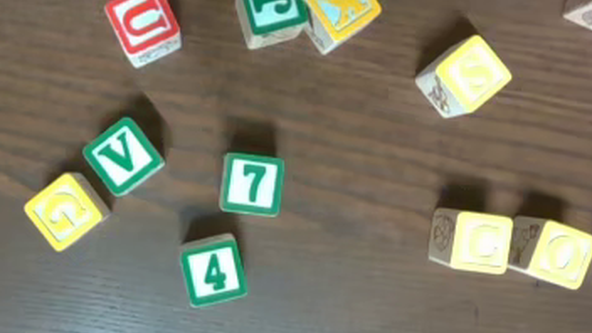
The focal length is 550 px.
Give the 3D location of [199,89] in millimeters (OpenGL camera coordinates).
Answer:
(-55, 43, -307)

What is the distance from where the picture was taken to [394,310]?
1.063 ft

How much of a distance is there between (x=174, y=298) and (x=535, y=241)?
196 millimetres

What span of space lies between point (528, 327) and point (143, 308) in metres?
0.22

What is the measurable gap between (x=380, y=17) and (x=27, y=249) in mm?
240

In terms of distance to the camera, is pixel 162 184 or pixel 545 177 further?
pixel 545 177

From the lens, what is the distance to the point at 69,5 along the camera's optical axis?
0.29 metres

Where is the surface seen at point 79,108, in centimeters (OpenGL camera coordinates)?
(-12.1, 3.3, -29.4)

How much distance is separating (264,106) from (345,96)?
46 millimetres

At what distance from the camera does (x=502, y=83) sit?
306 millimetres

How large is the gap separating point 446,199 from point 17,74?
0.833ft

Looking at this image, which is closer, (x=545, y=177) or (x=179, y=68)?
(x=179, y=68)

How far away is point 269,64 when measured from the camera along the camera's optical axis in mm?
314

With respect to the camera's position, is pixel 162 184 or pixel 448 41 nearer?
pixel 162 184

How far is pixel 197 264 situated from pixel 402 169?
0.13 meters

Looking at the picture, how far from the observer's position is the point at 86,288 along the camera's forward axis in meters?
0.29

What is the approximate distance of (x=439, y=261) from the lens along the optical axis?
313 mm

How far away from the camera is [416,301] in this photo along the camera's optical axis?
1.071 ft

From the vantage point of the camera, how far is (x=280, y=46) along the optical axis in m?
0.32

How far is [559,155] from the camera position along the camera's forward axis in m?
0.34

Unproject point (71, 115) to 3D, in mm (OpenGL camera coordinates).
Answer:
(-126, 29, -293)
